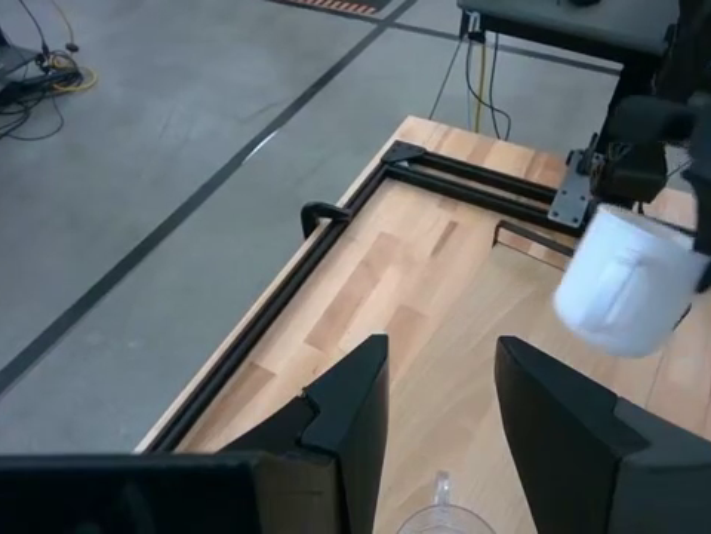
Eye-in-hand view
Query: Tell me the distance from the viewpoint to pixel (141, 37). Report lengths in meters.
Result: 3.24 m
Query: Tell me the distance from the viewpoint to pixel (264, 241). Report lengths in meters.
Result: 1.96 m
Query: Tell me the distance from the viewpoint to pixel (197, 152). Report lengths in meters.
Result: 2.37 m
Query: Tell me the distance from the viewpoint to pixel (553, 451). Report lengths in meters.
Result: 0.07 m
Query: Tell me the distance from the viewpoint to pixel (141, 291). Report lengths in meters.
Result: 1.83 m
Query: Tell me the distance from the viewpoint to pixel (25, 224). Report lengths in meters.
Result: 2.10 m
